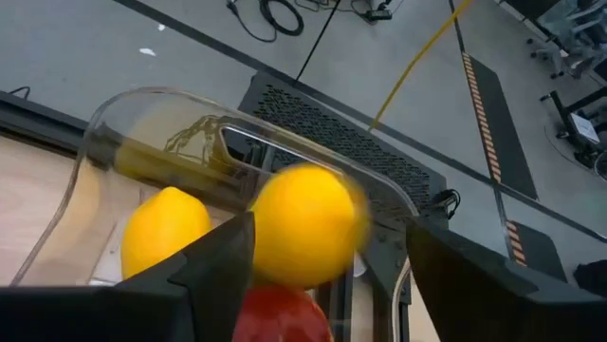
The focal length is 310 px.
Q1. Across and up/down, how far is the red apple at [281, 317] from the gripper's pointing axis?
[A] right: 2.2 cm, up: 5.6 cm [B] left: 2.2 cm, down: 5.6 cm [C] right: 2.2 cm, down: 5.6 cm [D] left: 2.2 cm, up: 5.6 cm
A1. B

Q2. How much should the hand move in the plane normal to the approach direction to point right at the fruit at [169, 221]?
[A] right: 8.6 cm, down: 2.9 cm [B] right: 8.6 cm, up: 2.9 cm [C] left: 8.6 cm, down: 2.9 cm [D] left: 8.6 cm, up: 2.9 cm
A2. C

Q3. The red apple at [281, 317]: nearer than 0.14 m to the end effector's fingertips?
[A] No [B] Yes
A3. B

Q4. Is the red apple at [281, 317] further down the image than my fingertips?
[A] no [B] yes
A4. B

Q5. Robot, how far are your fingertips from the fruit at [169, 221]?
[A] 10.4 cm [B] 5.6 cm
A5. A

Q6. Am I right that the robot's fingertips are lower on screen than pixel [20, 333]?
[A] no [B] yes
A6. A

